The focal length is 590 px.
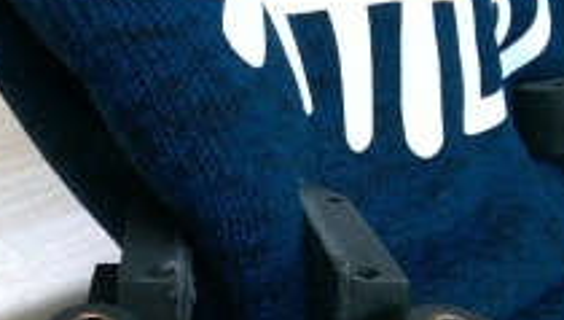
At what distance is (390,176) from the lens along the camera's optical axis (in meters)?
0.131

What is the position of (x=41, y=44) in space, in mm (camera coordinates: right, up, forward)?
(-37, 18, 87)

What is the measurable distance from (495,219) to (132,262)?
99 millimetres

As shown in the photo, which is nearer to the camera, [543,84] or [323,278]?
[323,278]

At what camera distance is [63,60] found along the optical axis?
0.081 metres

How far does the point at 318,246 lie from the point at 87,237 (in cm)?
14.0

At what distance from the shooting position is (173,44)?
0.083 meters

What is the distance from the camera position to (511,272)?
137 millimetres

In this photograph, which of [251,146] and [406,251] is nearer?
[251,146]

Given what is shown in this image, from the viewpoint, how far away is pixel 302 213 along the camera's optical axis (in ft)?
0.304

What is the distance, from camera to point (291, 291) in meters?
0.087

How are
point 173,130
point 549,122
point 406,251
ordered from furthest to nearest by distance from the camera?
1. point 549,122
2. point 406,251
3. point 173,130

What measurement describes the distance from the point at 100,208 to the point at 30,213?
0.373ft

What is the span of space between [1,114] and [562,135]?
0.644ft

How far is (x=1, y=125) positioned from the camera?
0.212 m

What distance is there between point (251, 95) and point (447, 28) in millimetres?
77

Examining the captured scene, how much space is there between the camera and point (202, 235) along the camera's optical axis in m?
0.083

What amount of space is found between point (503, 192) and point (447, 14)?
4.5cm

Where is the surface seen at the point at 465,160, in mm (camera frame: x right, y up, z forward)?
(43, 0, 147)

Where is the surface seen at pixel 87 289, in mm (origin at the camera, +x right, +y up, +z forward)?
(-67, -44, 191)

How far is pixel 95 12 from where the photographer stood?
0.079 meters

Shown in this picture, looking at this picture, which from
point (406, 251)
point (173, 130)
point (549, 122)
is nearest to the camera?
point (173, 130)

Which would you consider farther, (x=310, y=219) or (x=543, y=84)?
(x=543, y=84)
